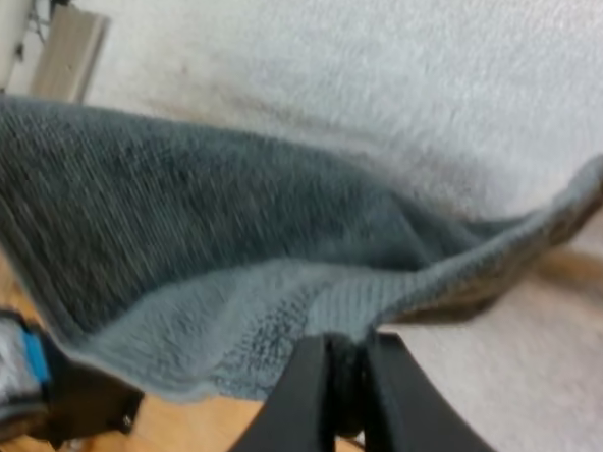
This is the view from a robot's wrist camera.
Query: Which sits closer to the camera, point column 31, row 446 or point column 512, row 196, in this frame?
Result: Point column 512, row 196
Query: Please tell me the depth of point column 316, row 49 as seen from the camera.
Result: About 50.4 cm
Query: Which is further into the scene, point column 347, row 92 or point column 236, row 30?
Result: Point column 236, row 30
Query: Estimate depth: point column 461, row 67.
Result: About 43.1 cm
